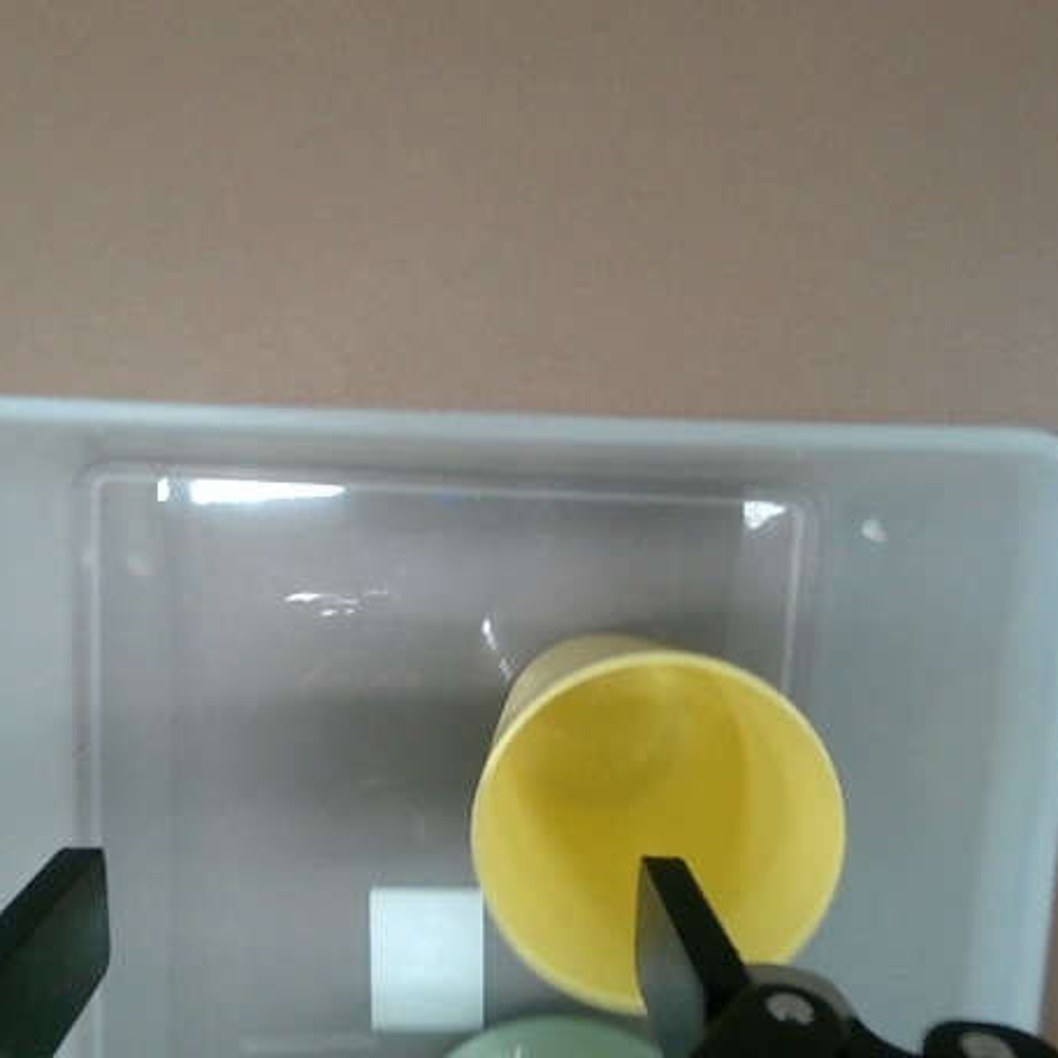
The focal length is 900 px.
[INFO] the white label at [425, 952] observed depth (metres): 0.28
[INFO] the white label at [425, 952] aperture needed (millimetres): 36
